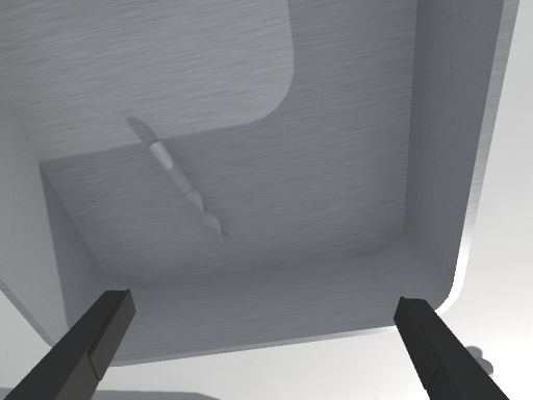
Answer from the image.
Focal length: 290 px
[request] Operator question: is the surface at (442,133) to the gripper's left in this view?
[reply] no
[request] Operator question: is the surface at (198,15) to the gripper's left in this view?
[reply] yes
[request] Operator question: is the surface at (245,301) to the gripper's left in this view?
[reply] yes
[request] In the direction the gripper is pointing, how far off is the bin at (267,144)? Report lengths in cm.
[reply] 7.7 centimeters
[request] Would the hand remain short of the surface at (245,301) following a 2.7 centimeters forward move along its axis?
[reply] yes
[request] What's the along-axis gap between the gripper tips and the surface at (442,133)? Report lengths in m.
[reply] 0.049 meters
